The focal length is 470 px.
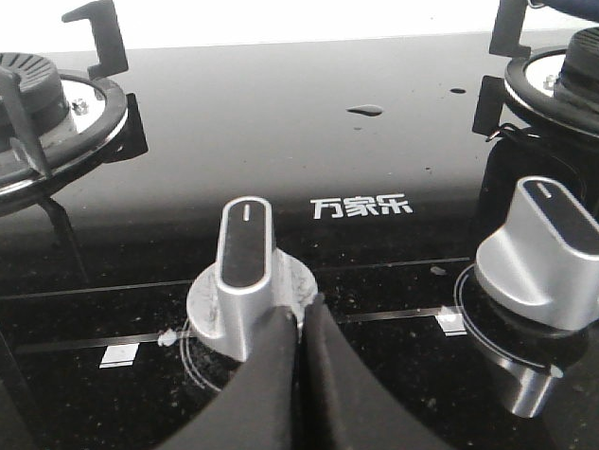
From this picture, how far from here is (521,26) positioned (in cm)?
33.9

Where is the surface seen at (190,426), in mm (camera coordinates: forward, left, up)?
(60, 14, -25)

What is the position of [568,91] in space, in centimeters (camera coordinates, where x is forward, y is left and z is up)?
(30.0, -17.3, 8.6)

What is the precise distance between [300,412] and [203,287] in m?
0.07

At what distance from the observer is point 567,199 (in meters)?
0.15

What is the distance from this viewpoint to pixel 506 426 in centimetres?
13.6

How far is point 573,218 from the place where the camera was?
144mm

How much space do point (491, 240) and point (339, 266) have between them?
58 millimetres

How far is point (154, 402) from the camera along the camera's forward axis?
0.14m

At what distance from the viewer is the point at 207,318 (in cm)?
14.2

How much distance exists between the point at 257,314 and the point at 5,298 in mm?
112

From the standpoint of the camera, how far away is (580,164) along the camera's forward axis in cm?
25.1

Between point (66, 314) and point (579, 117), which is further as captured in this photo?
point (579, 117)

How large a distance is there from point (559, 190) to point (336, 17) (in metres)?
0.42

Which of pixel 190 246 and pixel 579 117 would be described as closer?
pixel 190 246

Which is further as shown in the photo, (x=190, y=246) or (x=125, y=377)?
(x=190, y=246)

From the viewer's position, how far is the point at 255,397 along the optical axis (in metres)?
0.07
